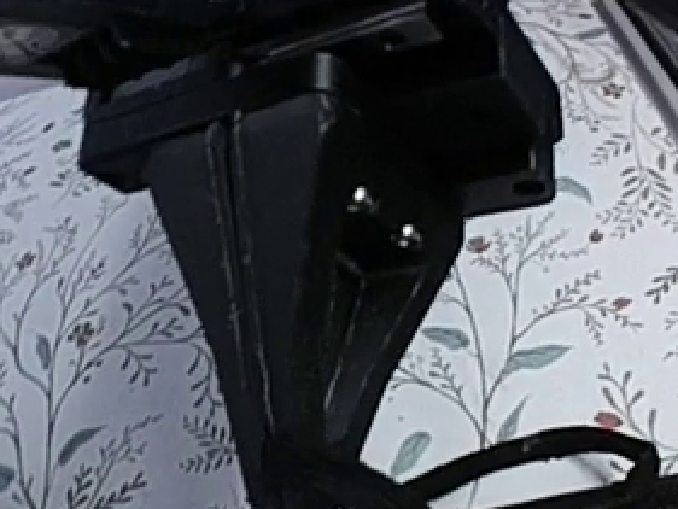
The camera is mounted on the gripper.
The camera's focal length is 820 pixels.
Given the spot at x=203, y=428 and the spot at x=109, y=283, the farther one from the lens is the spot at x=109, y=283.
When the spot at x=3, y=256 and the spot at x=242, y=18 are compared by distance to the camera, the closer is the spot at x=242, y=18.
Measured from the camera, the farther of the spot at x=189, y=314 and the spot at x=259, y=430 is the spot at x=189, y=314.
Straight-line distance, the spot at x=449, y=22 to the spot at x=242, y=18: five centimetres.
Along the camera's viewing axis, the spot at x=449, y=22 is fifteen centimetres out.
